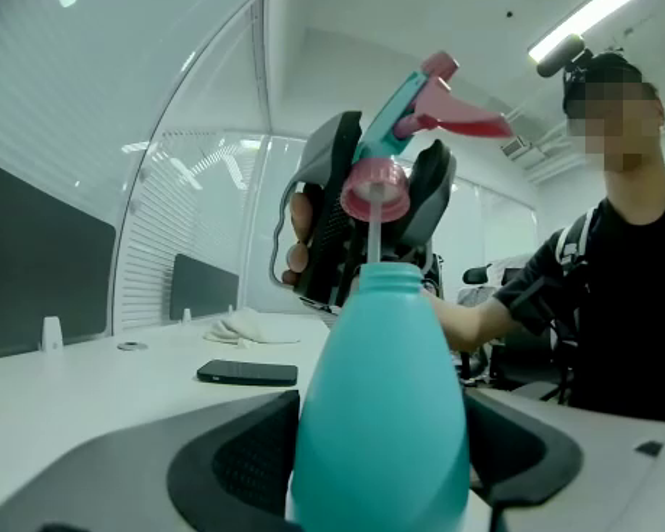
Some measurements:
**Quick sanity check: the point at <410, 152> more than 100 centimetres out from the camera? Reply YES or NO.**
YES

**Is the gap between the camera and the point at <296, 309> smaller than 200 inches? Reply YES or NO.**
YES

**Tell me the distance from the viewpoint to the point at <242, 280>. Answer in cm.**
Around 160.8 centimetres.

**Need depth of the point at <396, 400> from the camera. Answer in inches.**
Its depth is about 2.8 inches.

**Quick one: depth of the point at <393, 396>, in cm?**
It's roughly 7.2 centimetres from the lens.

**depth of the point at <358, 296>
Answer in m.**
Depth: 0.103 metres.

